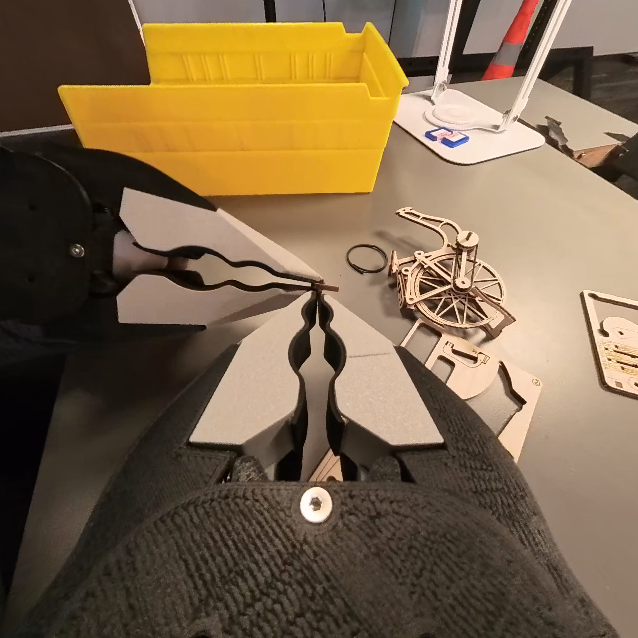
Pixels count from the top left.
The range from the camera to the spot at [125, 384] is 0.184 m.
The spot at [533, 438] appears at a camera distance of 0.166 m.
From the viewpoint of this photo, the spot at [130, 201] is 0.122 m away.
